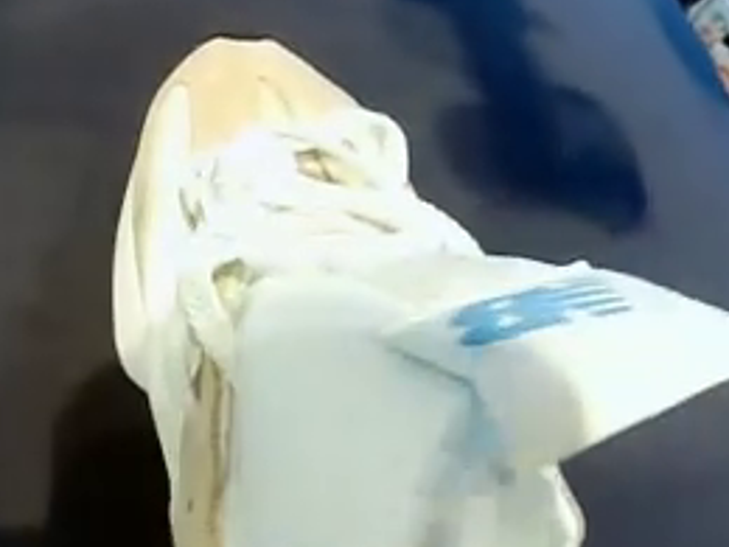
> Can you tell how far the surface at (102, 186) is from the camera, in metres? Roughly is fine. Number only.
0.22
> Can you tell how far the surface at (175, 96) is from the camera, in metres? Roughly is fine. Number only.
0.17
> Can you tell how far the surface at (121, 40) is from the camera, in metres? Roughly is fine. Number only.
0.25
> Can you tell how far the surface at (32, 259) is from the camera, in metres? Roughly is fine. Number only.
0.19
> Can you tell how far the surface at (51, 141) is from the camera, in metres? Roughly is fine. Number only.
0.22
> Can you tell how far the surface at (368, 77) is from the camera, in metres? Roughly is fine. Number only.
0.28
